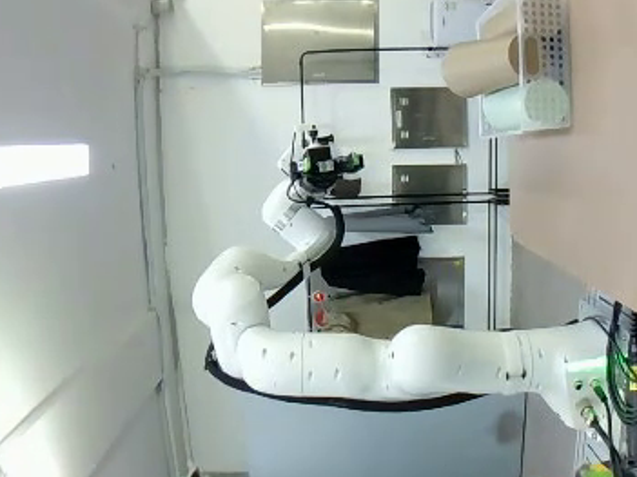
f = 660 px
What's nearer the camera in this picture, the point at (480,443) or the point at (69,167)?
point at (69,167)

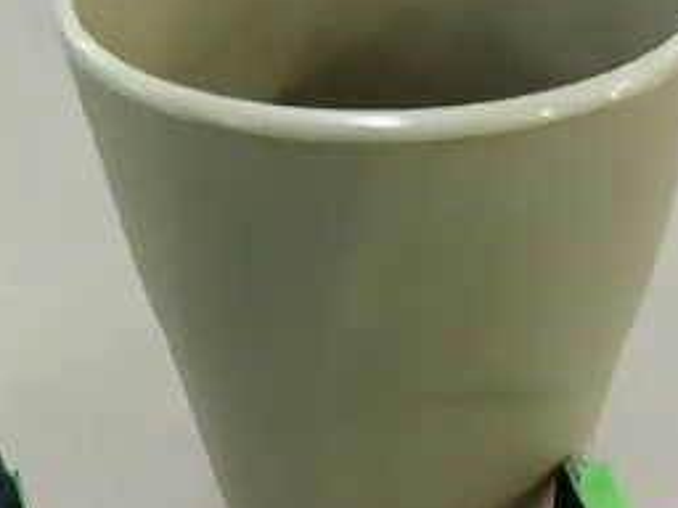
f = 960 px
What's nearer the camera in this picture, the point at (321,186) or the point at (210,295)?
point at (321,186)

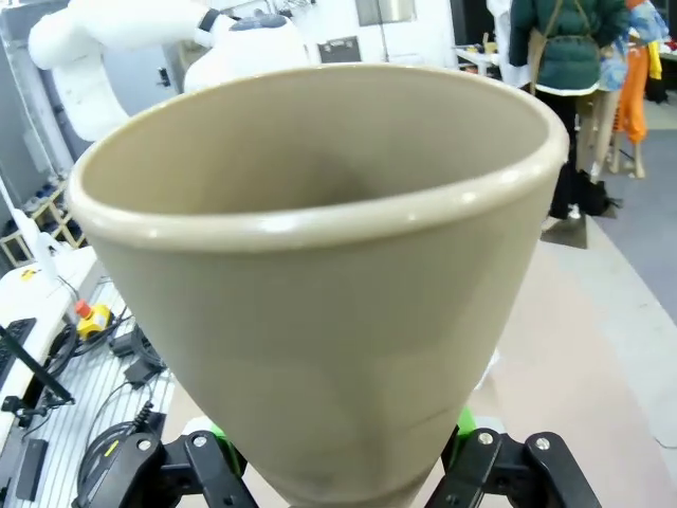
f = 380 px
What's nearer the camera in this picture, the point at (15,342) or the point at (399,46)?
point at (15,342)

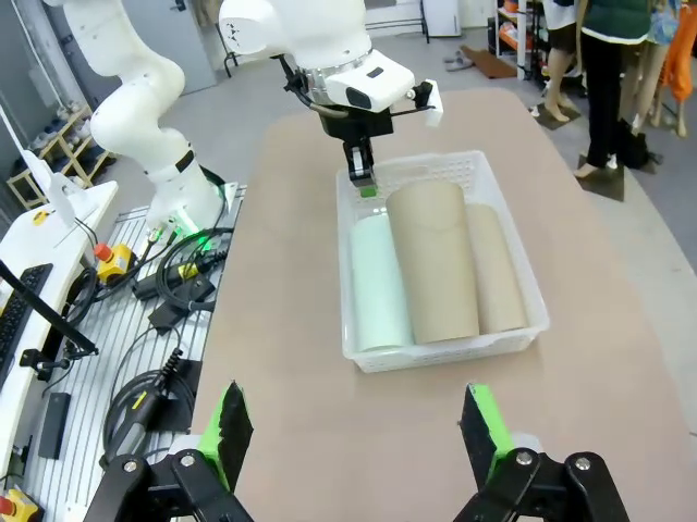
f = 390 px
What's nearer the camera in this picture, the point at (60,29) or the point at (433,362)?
point at (433,362)

